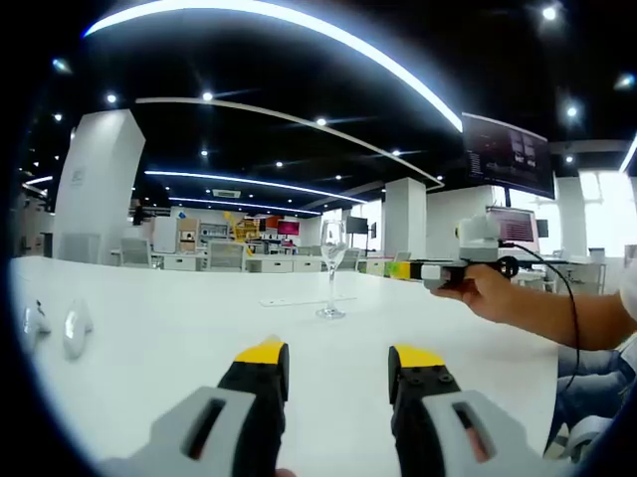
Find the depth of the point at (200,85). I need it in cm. 173.7
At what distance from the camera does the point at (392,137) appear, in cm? 326.2
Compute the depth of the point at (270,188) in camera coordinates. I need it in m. 5.495
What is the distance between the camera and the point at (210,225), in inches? 228.6
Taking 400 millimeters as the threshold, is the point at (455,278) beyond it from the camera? No.
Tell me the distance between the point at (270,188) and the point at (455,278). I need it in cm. 576.2
